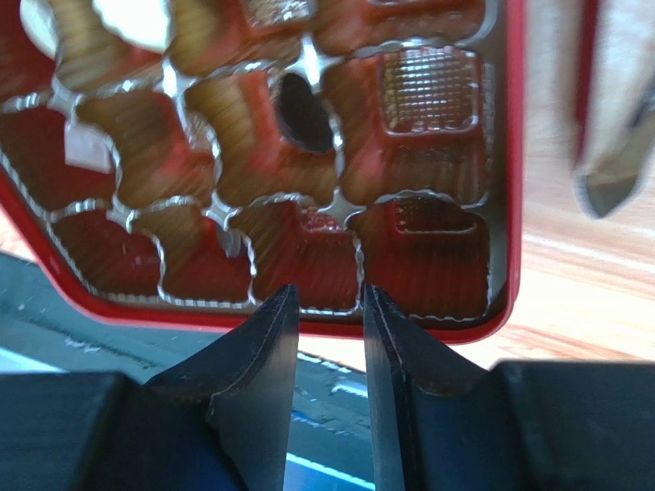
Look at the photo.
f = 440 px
[INFO] the surface at 563,278 range from camera: 18.4 cm
[INFO] the surface at 619,387 depth estimate: 3.3 cm
[INFO] the surface at 141,226 camera distance: 16.7 cm
